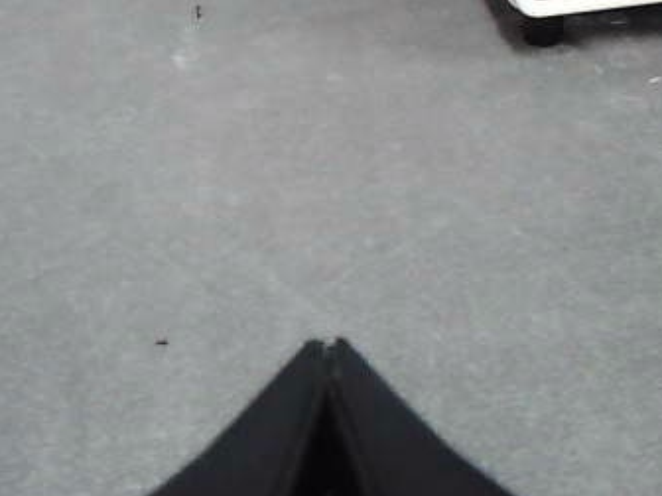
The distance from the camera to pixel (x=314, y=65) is forty-one centimetres.
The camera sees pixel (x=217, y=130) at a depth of thirty-seven centimetres.
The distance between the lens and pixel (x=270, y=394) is eleven centimetres.
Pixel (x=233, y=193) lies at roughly thirty-four centimetres from the camera.
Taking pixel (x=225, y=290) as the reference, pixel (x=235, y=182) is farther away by five centimetres.
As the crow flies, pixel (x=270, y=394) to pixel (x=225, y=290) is nineteen centimetres.
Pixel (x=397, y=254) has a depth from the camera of thirty centimetres.
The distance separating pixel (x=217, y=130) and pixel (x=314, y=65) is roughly six centimetres.
